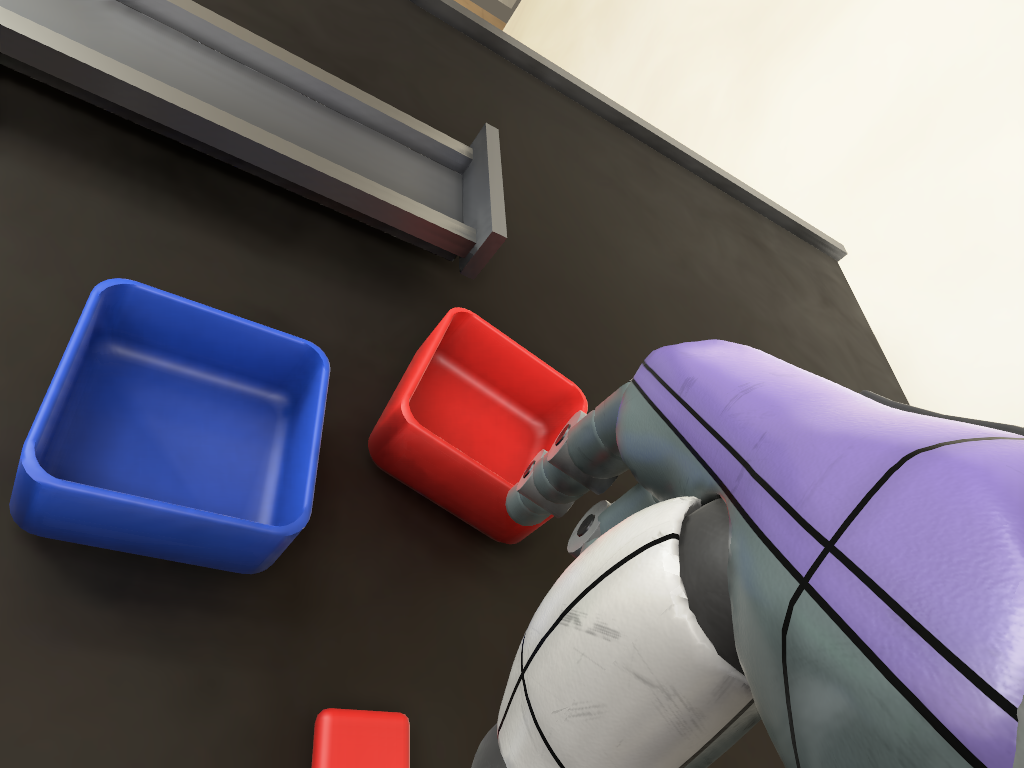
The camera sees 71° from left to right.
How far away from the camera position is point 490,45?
56.2cm

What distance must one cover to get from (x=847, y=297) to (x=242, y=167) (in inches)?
23.67

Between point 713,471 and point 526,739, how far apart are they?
0.143 ft

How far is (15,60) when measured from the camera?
0.890 feet

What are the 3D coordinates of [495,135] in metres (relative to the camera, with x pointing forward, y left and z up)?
(0.383, 0.009, 0.132)

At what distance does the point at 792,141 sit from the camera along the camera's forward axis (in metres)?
1.049

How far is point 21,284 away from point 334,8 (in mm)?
309

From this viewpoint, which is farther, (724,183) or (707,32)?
(707,32)

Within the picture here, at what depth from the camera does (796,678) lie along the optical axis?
0.216 feet

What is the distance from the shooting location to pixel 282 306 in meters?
0.297

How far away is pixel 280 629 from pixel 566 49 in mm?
1930

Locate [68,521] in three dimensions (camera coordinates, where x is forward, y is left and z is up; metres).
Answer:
(0.191, 0.118, -0.037)

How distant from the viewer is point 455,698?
0.243 meters

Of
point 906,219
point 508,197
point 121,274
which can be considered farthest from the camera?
point 906,219

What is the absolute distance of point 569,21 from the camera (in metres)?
1.931

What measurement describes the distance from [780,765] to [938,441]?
0.296 m

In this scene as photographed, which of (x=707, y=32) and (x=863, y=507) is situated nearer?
(x=863, y=507)

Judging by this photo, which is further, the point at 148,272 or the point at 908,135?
the point at 908,135

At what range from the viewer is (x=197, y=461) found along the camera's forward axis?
0.774 feet

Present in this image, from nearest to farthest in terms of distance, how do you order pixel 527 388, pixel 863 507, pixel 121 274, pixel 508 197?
pixel 863 507 < pixel 121 274 < pixel 527 388 < pixel 508 197

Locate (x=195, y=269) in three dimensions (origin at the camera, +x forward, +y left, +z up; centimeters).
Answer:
(28.3, 12.5, 4.5)

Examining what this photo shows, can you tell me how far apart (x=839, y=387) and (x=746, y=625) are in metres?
0.042

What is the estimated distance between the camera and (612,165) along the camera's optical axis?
1.872 feet
